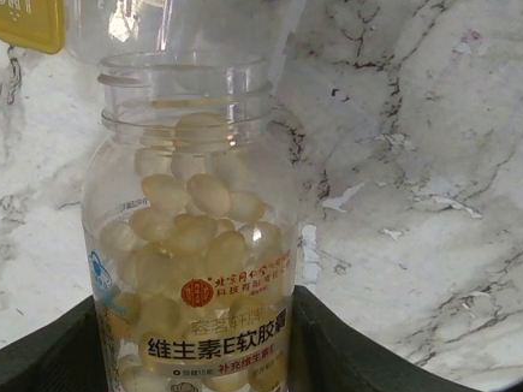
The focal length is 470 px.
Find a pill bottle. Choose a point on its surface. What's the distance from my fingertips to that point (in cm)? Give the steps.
Where the fingertips would meet: pixel (201, 294), depth ≈ 14.9 cm
Pill bottle: pixel (196, 303), depth ≈ 10.0 cm
Forward = object depth - fingertip depth = 10.0 - 14.9 = -4.9 cm
Right of the fingertips ≈ 0.1 cm
Down from the fingertips ≈ -0.4 cm
Straight-line distance = √(forward² + right² + down²) = √((-4.9)² + 0.1² + (-0.4)²) = 4.9 cm
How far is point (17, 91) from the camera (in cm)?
17.1
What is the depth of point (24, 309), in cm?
29.3
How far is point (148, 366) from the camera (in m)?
0.108
